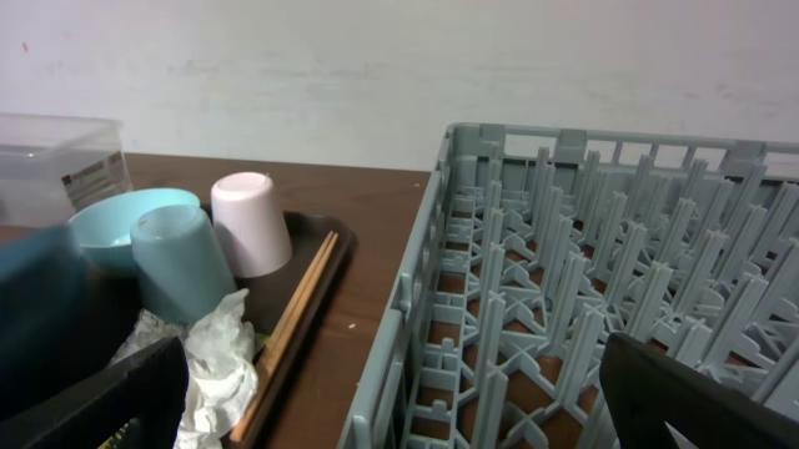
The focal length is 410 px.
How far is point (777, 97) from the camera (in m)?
0.500
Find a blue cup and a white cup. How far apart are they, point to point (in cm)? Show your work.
Blue cup: pixel (187, 281), depth ≈ 31.2 cm
White cup: pixel (245, 201), depth ≈ 35.5 cm
Difference across the image ≈ 7.0 cm
Depth difference = 35.5 − 31.2 = 4.3 cm
Distance = √(difference across the image² + depth difference²) = √(7.0² + 4.3²) = 8.2 cm
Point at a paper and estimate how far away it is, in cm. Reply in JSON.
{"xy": [217, 341], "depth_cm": 27.4}
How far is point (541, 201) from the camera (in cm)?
43.8
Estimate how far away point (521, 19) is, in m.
0.505
